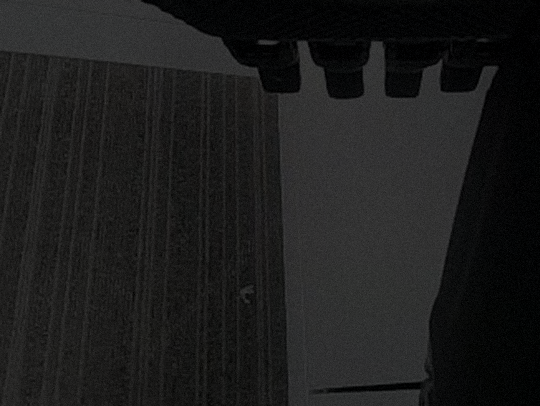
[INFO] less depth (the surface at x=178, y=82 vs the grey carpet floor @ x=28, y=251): The grey carpet floor @ x=28, y=251.
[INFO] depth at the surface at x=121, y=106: 66.9 cm.
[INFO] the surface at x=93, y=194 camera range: 63.1 cm.
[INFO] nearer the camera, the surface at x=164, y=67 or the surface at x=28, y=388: The surface at x=28, y=388.
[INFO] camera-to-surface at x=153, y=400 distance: 57.0 cm.
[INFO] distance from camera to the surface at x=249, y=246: 63.6 cm.
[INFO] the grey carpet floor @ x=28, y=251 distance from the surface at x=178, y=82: 27.0 cm.
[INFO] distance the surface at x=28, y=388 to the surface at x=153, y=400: 11.9 cm.
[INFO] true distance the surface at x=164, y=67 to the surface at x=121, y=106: 8.0 cm.
